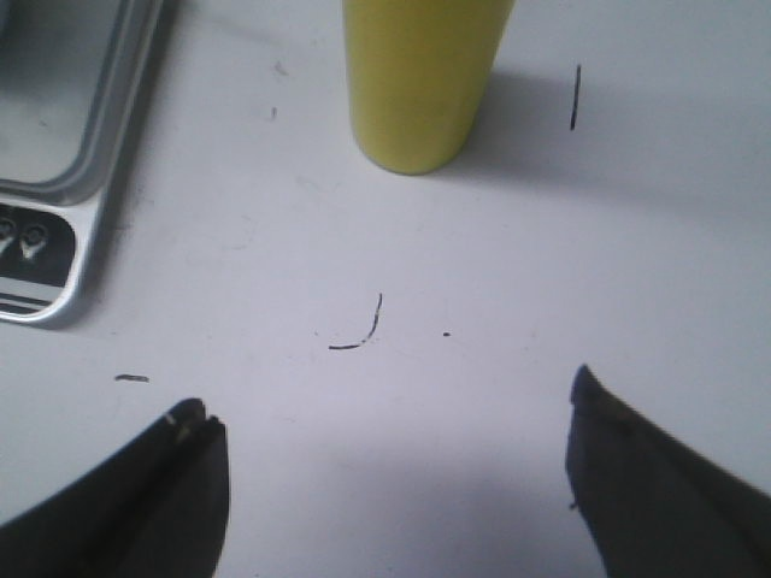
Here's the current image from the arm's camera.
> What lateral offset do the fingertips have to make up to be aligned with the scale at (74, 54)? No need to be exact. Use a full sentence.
The left-right offset of the scale at (74, 54) with respect to the end effector is 6 inches to the left.
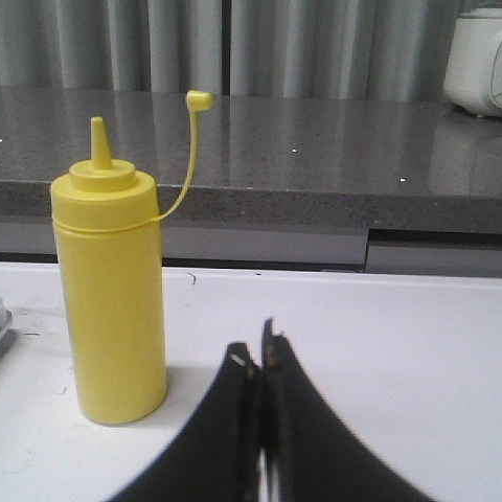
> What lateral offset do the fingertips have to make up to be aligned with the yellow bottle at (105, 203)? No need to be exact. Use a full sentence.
The left-right offset of the yellow bottle at (105, 203) with respect to the end effector is 3 inches to the left.
